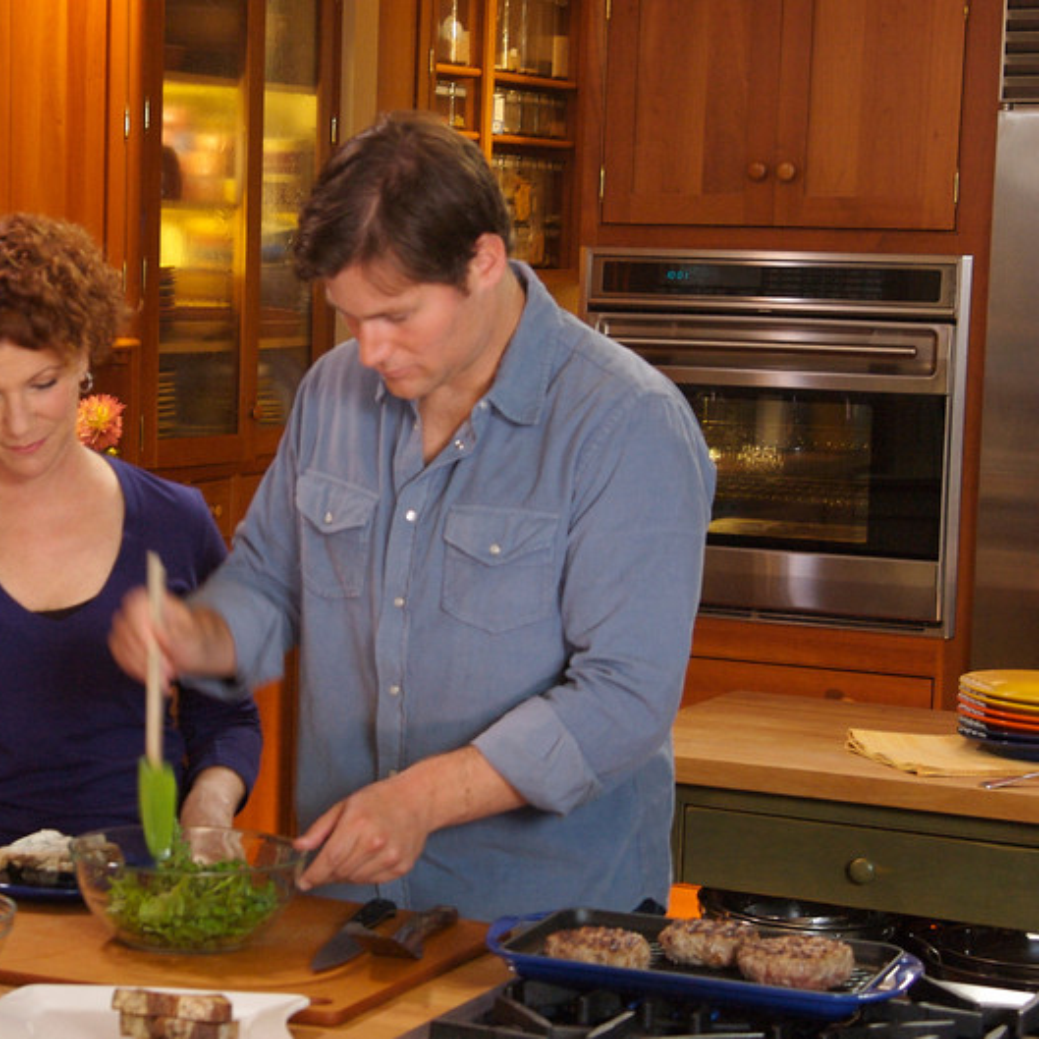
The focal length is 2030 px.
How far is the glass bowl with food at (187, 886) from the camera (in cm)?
185.1
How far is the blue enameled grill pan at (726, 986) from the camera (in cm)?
167.5
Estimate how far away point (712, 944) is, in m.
1.717
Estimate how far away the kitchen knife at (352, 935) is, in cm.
186.1
